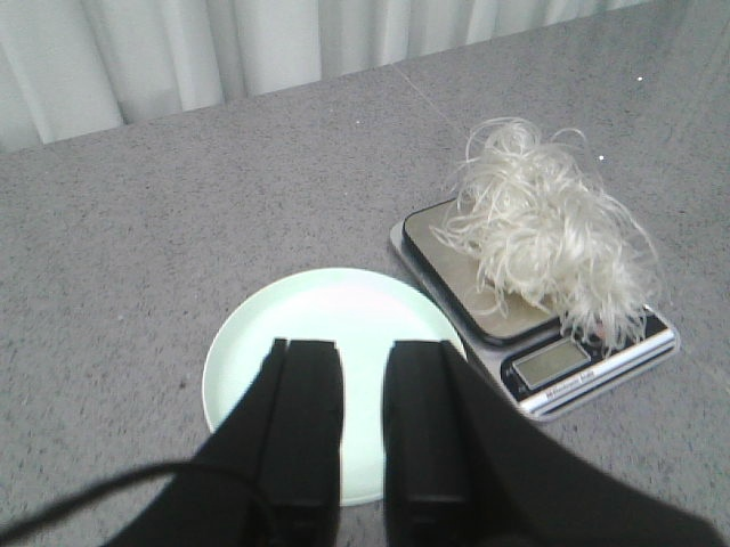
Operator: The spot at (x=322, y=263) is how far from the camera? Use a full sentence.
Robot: In this image, the depth of the spot at (x=322, y=263) is roughly 481 millimeters.
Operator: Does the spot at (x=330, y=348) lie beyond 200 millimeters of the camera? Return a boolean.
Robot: false
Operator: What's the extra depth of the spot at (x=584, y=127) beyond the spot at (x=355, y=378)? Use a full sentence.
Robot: The distance from the camera to the spot at (x=584, y=127) exceeds that to the spot at (x=355, y=378) by 239 millimeters.
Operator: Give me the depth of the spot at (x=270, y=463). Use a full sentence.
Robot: The camera sees the spot at (x=270, y=463) at a depth of 76 millimeters.
